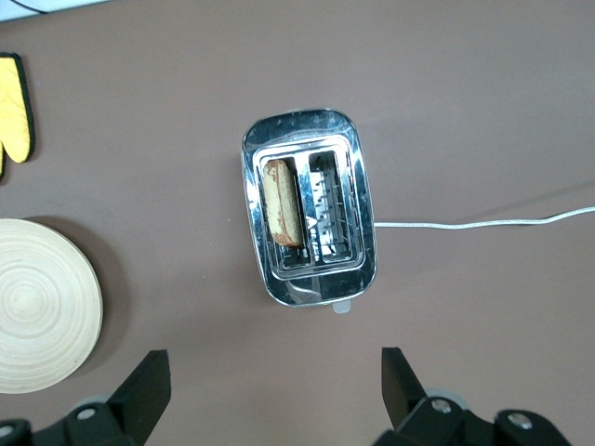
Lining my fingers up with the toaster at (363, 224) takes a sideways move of 93 mm to the right.
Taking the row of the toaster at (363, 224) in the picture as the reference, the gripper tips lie below it.
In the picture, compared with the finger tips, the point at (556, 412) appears lower.
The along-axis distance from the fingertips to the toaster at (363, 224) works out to 293 mm.
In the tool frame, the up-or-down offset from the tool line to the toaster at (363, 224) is 26 mm up.
